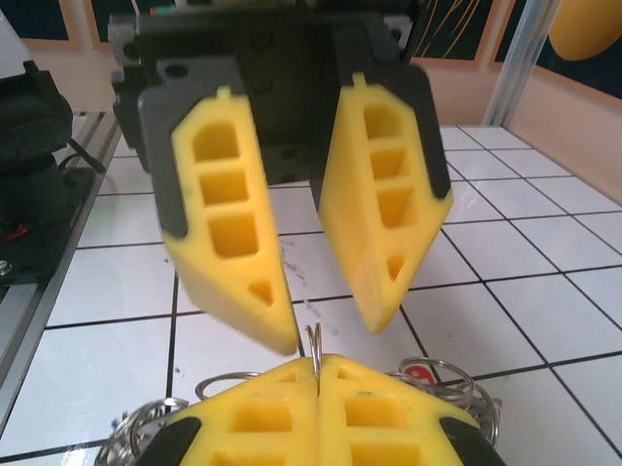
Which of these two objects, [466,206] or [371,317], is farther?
[466,206]

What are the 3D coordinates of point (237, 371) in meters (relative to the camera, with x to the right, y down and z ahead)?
(-0.055, 0.101, 0.287)

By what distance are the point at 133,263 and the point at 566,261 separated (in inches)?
18.23

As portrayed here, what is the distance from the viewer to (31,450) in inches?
9.15

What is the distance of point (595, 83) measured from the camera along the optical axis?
2.018 feet

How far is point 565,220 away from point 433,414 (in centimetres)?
53.9

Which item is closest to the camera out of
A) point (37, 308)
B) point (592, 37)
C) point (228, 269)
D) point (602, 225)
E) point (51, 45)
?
point (228, 269)

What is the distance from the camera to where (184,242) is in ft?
0.287

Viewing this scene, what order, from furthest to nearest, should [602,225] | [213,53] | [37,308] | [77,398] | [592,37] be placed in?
[592,37] > [602,225] > [37,308] > [77,398] > [213,53]

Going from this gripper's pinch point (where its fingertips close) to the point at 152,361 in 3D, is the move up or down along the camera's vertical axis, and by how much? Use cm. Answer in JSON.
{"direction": "down", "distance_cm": 6.0}

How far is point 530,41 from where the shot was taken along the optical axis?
711mm

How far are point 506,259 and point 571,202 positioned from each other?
0.209m

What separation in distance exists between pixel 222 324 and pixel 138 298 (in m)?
0.080

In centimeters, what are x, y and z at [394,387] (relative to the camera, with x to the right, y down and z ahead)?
(1.6, 2.9, 7.3)

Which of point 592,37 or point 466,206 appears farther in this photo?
point 592,37

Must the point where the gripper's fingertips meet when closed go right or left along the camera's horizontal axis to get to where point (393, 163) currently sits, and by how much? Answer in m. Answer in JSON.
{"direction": "right", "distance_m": 0.021}

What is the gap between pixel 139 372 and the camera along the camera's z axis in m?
0.279

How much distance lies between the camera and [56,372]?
274 millimetres

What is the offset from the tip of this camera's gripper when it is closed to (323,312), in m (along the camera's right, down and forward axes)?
(0.009, 0.032, 0.248)

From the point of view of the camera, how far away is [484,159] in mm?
631

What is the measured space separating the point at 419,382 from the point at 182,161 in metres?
0.263

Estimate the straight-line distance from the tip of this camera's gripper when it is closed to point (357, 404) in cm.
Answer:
2.4

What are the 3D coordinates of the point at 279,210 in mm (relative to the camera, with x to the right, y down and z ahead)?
(-38, -32, 461)

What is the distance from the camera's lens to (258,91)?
0.122m

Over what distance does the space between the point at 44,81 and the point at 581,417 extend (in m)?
0.512

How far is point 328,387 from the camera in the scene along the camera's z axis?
7.4 centimetres

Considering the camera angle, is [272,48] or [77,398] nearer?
[272,48]
